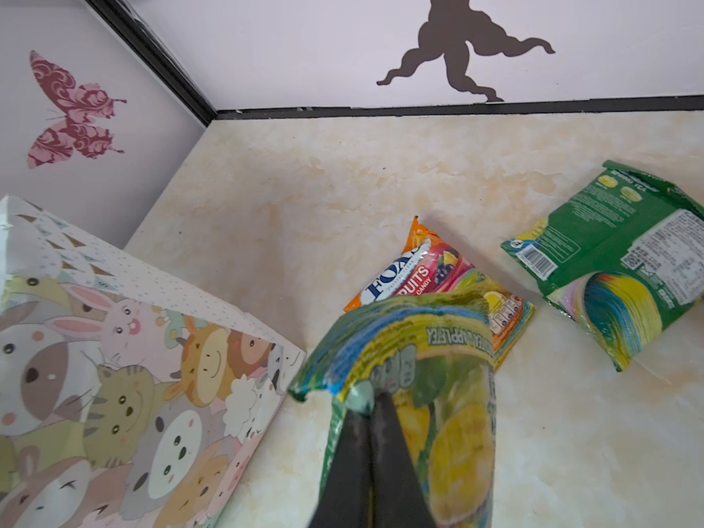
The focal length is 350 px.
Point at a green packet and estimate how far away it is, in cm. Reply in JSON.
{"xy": [630, 252], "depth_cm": 29.4}
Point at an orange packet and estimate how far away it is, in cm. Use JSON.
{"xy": [430, 268], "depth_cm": 35.6}
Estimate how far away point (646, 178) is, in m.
0.328
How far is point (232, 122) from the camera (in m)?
0.749
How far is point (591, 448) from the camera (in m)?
0.266
